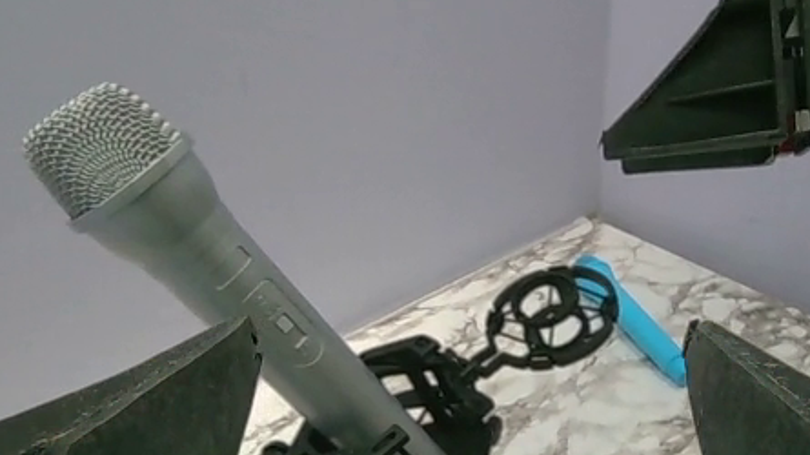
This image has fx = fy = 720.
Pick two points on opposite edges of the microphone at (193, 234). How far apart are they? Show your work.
Real size ≈ 17.4 cm
Edges: (50, 115), (401, 407)
Size in the image = √((401 - 50)² + (407 - 115)²) = 457 px
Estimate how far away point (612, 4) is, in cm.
99.2
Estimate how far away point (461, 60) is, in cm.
85.0
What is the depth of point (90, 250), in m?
0.641
